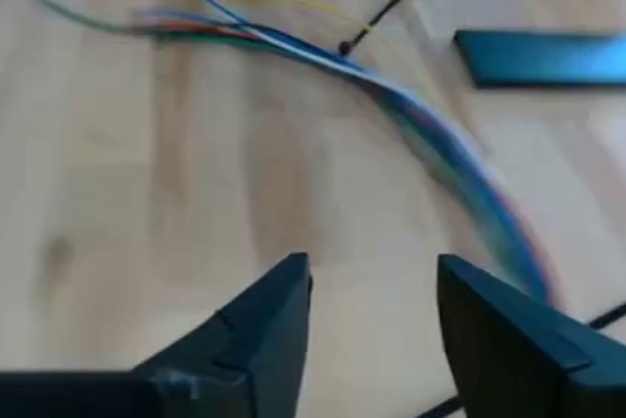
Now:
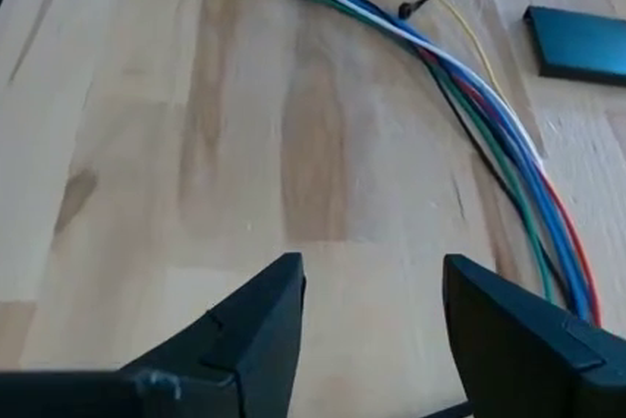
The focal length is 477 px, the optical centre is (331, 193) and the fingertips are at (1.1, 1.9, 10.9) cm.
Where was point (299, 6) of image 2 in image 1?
[247, 58]
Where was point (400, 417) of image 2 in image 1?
out of view
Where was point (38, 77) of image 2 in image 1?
[3, 153]
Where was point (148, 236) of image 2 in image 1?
[130, 291]
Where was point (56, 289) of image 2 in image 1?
[46, 354]
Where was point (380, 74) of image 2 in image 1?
[331, 110]
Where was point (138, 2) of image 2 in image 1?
[94, 73]
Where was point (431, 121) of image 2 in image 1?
[383, 146]
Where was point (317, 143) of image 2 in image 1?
[279, 181]
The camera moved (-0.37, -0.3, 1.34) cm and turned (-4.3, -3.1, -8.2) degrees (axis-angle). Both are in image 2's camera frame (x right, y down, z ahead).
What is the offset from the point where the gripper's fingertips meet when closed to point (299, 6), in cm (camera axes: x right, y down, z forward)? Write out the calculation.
Same point in image 1: (247, 58)
Lens distortion: small
Corrected for the turn = (247, 58) rotated by (4.3, 3.1, 8.2) degrees = (295, 11)
Shift in y = 11 − 6 = 5 px, too small to triangulate
Depth by eye ≈ 26.8 cm
Right of the camera = (x − centre x) × depth / focal length = (299 − 331) × 26.8 / 477 = -1.8 cm
Down from the camera = (y − centre y) × depth / focal length = (6 − 193) × 26.8 / 477 = -10.5 cm
Offset = (right, down, depth) − fingertips = (-1.8, -10.5, 26.8) − (1.1, 1.9, 10.9) = (-2.9, -12.4, 15.9) cm
Is that point where the fingertips would close? no
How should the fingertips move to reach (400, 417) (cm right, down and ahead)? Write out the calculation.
Same point in image 1: out of view, so can't triangulate
Depth by eye ≈ 16.6 cm
Right of the camera = (x − centre x) × depth / focal length = (400 − 331) × 16.6 / 477 = 2.4 cm
Down from the camera = (y − centre y) × depth / focal length = (417 − 193) × 16.6 / 477 = 7.8 cm
Offset = (right, down, depth) − fingertips = (2.4, 7.8, 16.6) − (1.1, 1.9, 10.9) = (1.3, 5.9, 5.7) cm
Is that point where the fingertips would close? no
